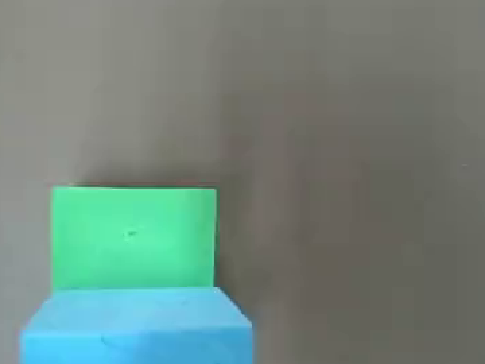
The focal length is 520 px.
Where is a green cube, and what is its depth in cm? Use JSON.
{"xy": [130, 236], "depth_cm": 19.6}
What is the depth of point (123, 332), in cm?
13.3
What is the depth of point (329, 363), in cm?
25.6
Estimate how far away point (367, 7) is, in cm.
24.8
